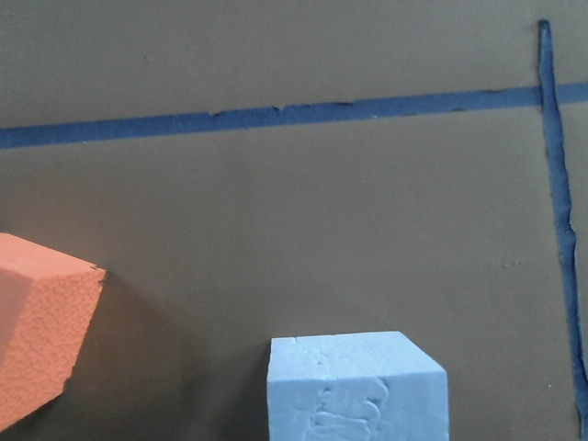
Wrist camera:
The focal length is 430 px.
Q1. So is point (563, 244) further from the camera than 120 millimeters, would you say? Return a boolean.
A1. true

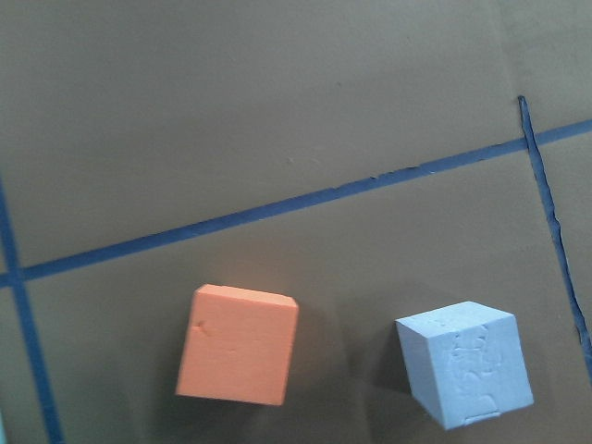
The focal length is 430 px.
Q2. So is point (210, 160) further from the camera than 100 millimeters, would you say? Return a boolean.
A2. true

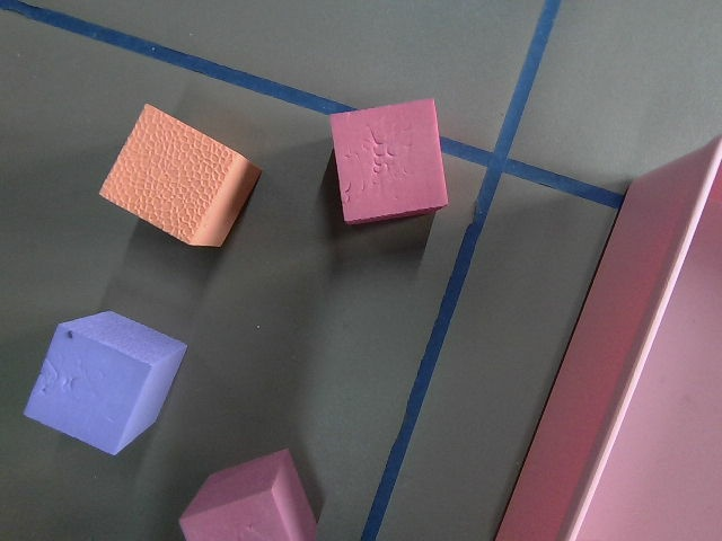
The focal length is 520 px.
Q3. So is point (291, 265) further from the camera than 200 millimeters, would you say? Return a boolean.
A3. true

